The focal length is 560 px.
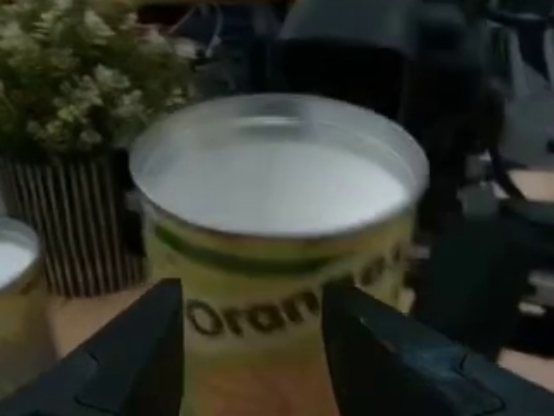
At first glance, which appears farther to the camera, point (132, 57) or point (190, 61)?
point (190, 61)

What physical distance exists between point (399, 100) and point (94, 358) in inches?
6.30

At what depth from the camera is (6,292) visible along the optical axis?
203mm

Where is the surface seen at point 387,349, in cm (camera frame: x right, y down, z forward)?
(1.5, 1.9, 7.9)

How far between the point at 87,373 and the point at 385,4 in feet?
0.57

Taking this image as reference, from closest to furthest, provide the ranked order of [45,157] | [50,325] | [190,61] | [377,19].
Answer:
1. [377,19]
2. [50,325]
3. [45,157]
4. [190,61]

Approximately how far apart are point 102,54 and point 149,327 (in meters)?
0.32

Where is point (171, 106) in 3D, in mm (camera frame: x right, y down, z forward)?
(-77, -73, 398)

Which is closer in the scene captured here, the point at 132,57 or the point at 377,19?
the point at 377,19

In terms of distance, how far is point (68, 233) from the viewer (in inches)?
15.58

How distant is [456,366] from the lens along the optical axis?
73 millimetres

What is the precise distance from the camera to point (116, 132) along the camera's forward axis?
36.8 cm

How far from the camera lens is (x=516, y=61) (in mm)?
2570

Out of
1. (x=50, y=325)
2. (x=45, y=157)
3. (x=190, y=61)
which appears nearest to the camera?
(x=50, y=325)

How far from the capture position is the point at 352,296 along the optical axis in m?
0.10

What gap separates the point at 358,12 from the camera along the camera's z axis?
20.0cm

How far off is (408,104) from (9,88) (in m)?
0.27

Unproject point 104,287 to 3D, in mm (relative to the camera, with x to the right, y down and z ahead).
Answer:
(-134, 61, 419)

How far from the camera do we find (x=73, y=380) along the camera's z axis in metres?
0.06

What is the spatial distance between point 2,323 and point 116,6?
251 millimetres

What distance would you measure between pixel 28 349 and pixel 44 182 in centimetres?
18.5

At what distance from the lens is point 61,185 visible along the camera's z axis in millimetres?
378
